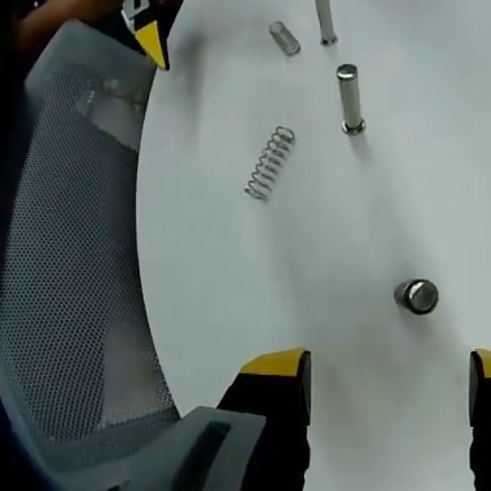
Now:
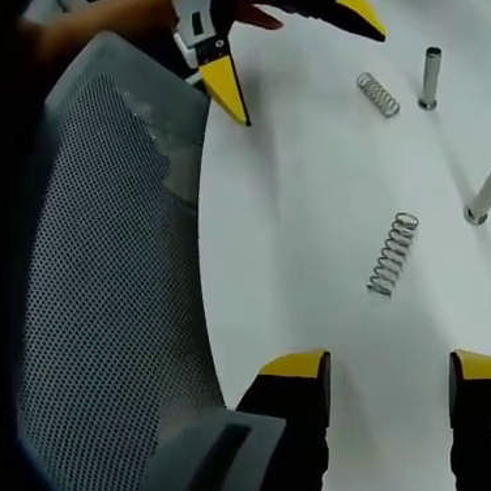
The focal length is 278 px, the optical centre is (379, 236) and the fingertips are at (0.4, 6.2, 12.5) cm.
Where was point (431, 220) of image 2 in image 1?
[313, 138]
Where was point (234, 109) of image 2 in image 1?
[157, 59]
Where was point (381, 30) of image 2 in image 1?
out of view
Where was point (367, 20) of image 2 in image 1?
out of view
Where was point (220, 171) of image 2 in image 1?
[158, 117]
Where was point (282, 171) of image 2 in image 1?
[205, 110]
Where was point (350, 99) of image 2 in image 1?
[265, 45]
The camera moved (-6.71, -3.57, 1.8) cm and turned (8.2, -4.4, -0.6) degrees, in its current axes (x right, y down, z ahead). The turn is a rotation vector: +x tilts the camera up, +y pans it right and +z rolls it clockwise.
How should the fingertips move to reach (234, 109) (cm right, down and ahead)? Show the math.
Same point in image 1: (157, 59)
Lens distortion: too large to triangulate
Estimated depth ≈ 13.3 cm
Right of the camera ≈ -8.4 cm
Down from the camera ≈ -7.4 cm
From the fingertips = (right, down, depth) - fingertips = (-8.4, -7.4, 13.3) - (0.4, 6.2, 12.5) = (-8.8, -13.6, 0.8) cm
Between the fingers? no
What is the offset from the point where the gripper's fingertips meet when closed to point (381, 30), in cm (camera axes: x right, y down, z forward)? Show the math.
Same point in image 1: out of view, so can't triangulate
Estimated depth ≈ 15.8 cm
Right of the camera ≈ 0.1 cm
Down from the camera ≈ -14.6 cm
From the fingertips = (right, down, depth) - fingertips = (0.1, -14.6, 15.8) - (0.4, 6.2, 12.5) = (-0.3, -20.8, 3.3) cm
Between the fingers? no
